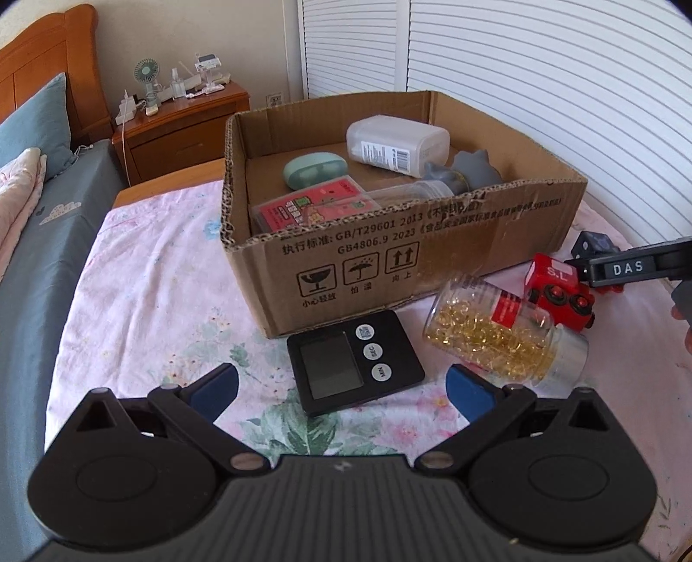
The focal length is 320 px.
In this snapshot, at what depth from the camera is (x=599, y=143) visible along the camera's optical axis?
32.8cm

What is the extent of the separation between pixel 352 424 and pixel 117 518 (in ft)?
0.45

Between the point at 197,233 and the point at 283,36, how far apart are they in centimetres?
134.6

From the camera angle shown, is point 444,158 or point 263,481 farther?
point 444,158

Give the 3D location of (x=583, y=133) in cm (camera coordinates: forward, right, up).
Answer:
(34.5, 37.1, 24.1)

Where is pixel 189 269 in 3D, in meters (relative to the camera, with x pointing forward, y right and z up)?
(0.242, -0.124, 0.017)

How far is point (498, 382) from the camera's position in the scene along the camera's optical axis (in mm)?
170

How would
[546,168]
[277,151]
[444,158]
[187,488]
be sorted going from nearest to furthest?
[187,488] < [546,168] < [444,158] < [277,151]

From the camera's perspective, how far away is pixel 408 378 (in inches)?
6.61

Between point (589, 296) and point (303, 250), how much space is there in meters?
0.19

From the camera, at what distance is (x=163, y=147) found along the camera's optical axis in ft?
2.81

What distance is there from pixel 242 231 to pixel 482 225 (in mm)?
142

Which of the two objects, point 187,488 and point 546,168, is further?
point 546,168

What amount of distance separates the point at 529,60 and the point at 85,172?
106.5 cm

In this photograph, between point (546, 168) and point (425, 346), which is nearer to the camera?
point (425, 346)

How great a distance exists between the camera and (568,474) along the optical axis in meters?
0.04

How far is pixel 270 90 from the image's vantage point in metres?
1.25

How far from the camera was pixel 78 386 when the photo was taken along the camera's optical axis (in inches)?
6.63

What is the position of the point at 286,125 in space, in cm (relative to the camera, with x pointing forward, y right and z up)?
(32.5, -6.3, 18.6)

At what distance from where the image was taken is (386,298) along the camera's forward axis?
0.20 metres

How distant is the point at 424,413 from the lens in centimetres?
16.2

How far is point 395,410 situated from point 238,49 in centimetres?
147.7

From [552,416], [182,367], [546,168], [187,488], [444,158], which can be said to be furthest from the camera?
[444,158]
